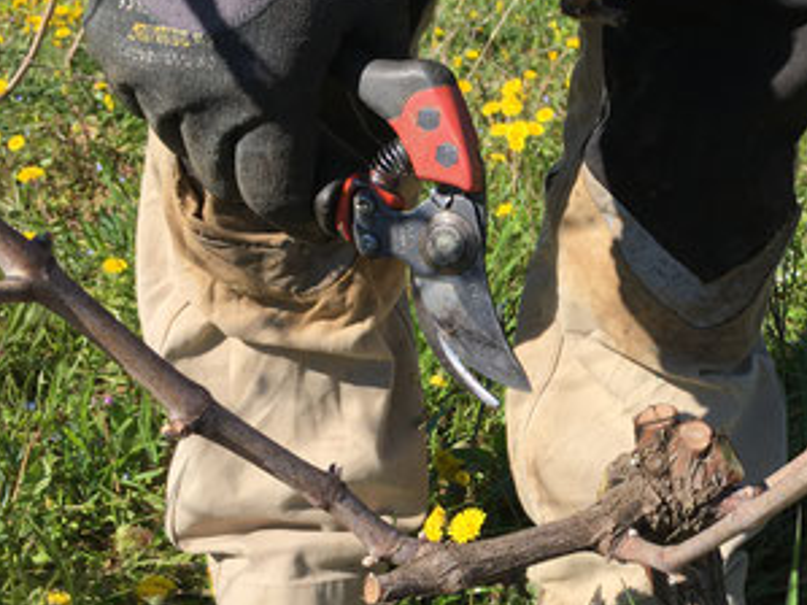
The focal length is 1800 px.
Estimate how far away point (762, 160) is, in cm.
117.5
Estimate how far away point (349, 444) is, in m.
1.211
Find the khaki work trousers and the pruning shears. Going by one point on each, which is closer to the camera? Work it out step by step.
Khaki work trousers: pixel (373, 401), depth: about 121.5 cm
Pruning shears: pixel (433, 220), depth: about 92.8 cm
Comparison: 92.8 < 121.5
Closer: pruning shears
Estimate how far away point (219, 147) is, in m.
0.945
